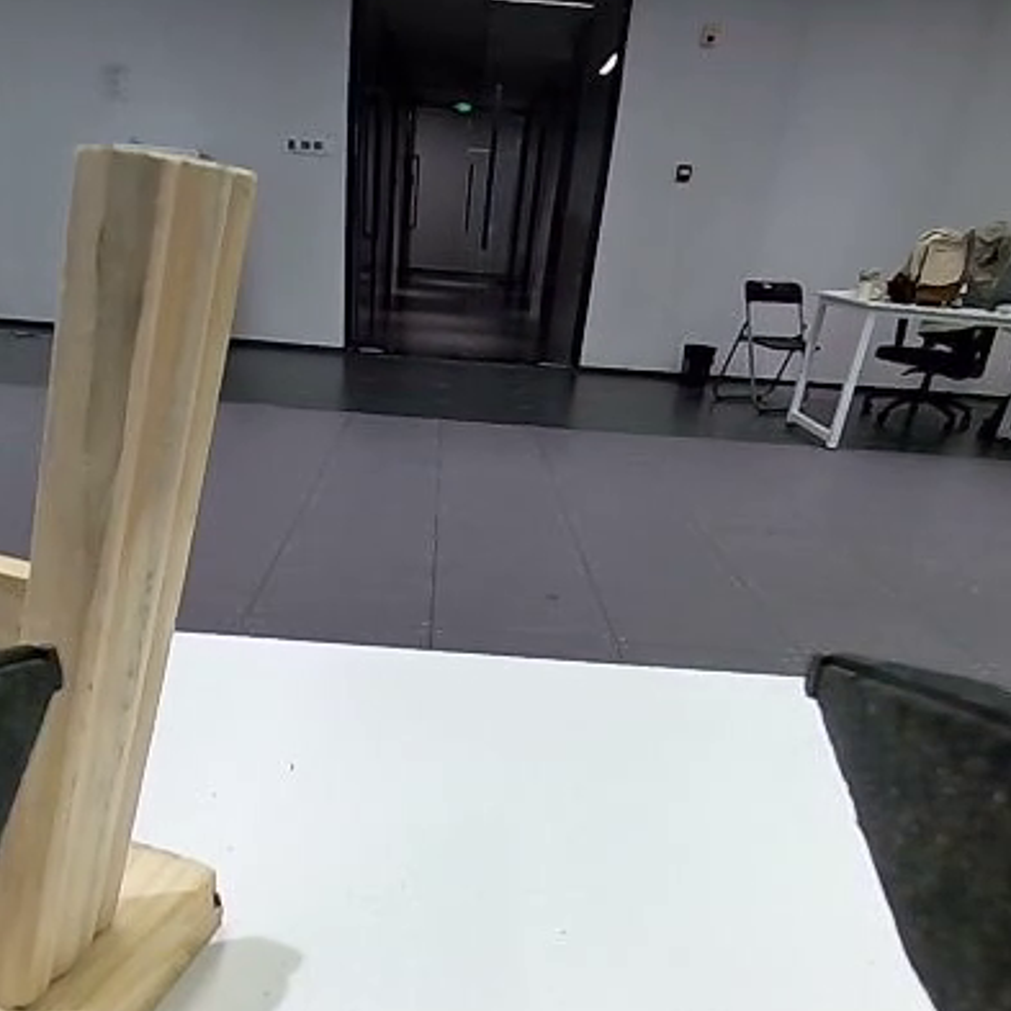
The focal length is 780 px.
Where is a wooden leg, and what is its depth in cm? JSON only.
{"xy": [153, 217], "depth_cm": 17.1}
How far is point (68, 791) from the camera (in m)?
0.21
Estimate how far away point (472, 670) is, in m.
0.44
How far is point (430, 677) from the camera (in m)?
0.43
